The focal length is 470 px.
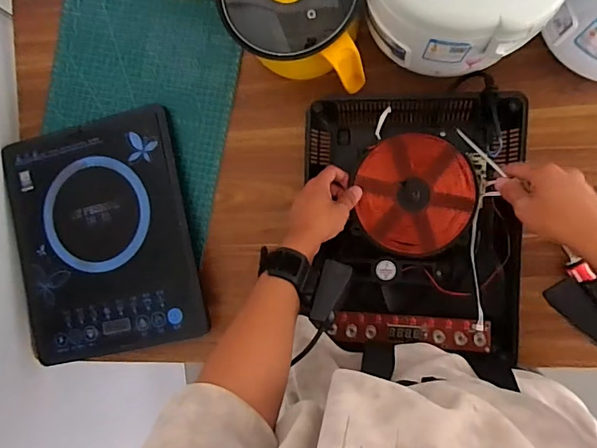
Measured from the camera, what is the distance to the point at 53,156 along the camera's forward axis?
72.1cm

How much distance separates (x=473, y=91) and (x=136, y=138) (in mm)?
475

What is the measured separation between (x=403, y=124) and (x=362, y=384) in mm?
392

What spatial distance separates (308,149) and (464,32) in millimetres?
241

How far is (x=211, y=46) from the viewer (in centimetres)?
68.9

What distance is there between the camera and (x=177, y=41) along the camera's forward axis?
69.9 cm

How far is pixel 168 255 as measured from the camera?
686 mm

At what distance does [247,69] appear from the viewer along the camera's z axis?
67.9cm

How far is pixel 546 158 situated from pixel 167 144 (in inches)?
20.67

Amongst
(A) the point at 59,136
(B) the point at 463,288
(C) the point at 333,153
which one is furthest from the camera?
(A) the point at 59,136

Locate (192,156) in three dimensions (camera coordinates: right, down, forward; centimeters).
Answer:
(-15.7, -10.0, 69.2)

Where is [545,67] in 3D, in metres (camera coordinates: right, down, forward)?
(0.329, -0.209, 0.622)

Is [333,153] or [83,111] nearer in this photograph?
[333,153]

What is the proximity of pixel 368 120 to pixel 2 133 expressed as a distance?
0.60 metres

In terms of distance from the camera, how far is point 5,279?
2.350ft

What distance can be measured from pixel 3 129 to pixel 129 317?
387 mm

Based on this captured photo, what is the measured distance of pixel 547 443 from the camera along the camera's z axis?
335 mm

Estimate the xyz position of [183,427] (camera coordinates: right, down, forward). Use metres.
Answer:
(-0.079, 0.141, 0.322)

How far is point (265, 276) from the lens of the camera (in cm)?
47.7

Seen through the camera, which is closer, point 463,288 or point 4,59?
point 463,288

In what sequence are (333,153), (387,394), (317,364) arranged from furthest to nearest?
(333,153), (317,364), (387,394)

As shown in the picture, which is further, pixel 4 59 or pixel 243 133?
pixel 4 59

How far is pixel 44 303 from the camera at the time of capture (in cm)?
72.3
